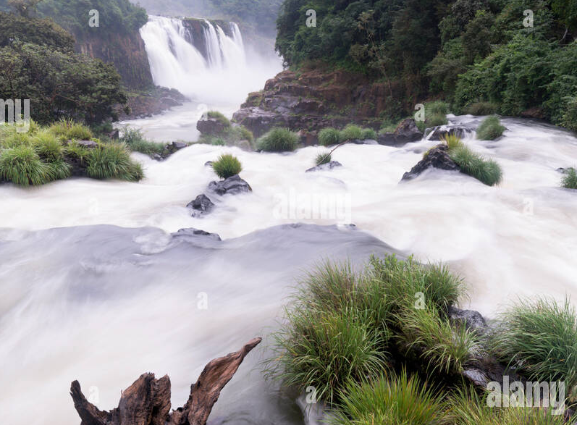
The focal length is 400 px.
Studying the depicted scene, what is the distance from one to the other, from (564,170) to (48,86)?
759 inches

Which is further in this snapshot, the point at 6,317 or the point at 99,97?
the point at 99,97

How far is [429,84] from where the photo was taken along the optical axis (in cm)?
2678

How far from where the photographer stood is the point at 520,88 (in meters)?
17.1

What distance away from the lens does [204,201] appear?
9.34 meters

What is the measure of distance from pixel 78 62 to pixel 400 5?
22.3 m

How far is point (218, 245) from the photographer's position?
7.30m

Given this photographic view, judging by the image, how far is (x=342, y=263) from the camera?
5.19 metres

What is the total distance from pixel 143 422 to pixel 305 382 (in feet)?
4.29

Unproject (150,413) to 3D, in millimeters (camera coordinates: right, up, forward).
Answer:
(-949, -1411, 2786)

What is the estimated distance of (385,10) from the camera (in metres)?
31.8

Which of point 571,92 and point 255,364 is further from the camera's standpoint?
point 571,92

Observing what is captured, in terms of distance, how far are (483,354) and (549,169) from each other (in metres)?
9.81

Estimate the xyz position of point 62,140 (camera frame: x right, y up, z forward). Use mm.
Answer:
(-6129, 1902, 11648)

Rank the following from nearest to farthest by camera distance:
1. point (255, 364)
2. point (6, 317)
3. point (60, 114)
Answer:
point (255, 364)
point (6, 317)
point (60, 114)

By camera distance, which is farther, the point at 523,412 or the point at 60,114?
the point at 60,114

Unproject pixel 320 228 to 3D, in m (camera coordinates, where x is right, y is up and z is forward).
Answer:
(0.62, -0.32, 7.54)

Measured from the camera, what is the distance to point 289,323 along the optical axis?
409cm

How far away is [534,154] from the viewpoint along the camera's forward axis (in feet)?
40.7

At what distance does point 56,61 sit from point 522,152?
745 inches

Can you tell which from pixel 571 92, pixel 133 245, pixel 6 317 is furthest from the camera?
pixel 571 92

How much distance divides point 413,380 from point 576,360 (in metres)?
1.33

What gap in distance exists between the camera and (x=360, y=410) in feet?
9.32
